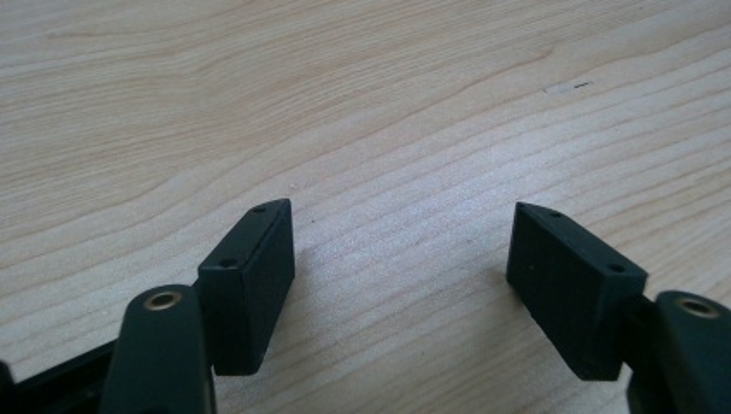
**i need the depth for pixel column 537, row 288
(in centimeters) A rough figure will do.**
8

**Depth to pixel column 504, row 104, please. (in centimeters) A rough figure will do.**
14

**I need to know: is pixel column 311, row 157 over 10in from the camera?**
Nope.

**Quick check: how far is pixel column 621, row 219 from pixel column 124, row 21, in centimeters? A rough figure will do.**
21

